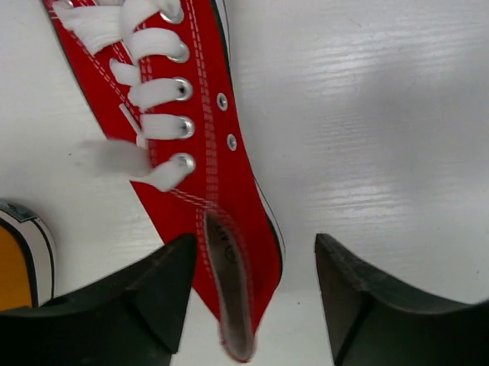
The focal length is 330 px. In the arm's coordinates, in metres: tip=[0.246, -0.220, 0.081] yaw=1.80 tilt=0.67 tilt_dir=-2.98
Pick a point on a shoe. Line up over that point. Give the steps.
Shoe: pixel (26, 242)
Where the gripper would land: (254, 205)
Error right in the image: about -0.139 m
Error up in the image: about -0.015 m
Image right, in the arm's axes = (cos(yaw), sin(yaw)) = (cos(1.80), sin(1.80)) = (-0.227, 0.974)
Image up, in the arm's axes = (-sin(yaw), cos(yaw)) = (-0.974, -0.227)
Move = error right * image right + error up * image up = -0.139 * (-0.227, 0.974) + (-0.015) * (-0.974, -0.227) = (0.046, -0.132) m
Target = tip + move = (0.246, -0.220) + (0.046, -0.132) = (0.292, -0.352) m
Distance to move = sqrt(0.046^2 + (-0.132)^2) = 0.140 m
Lined up already (within 0.02 m)? 0.140 >= 0.02, so no
